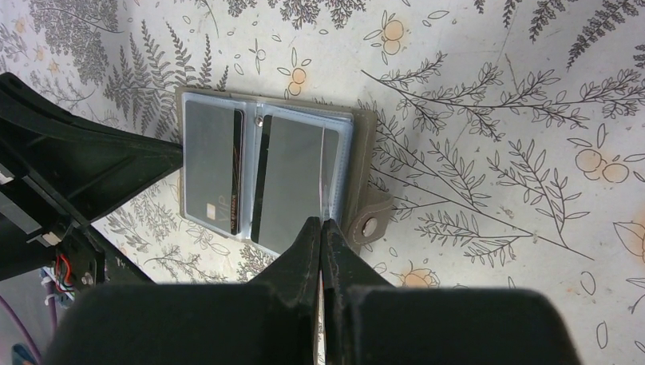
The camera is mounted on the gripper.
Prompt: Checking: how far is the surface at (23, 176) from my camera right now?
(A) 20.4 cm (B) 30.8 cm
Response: (A) 20.4 cm

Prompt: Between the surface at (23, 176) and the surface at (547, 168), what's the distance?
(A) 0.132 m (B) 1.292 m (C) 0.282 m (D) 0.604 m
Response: (C) 0.282 m

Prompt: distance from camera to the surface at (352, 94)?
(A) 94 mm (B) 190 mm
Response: (B) 190 mm

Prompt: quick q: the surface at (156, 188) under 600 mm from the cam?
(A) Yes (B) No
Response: (A) Yes

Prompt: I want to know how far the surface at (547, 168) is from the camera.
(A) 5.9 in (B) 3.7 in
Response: (A) 5.9 in

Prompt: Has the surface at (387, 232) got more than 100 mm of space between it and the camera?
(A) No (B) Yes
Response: (B) Yes

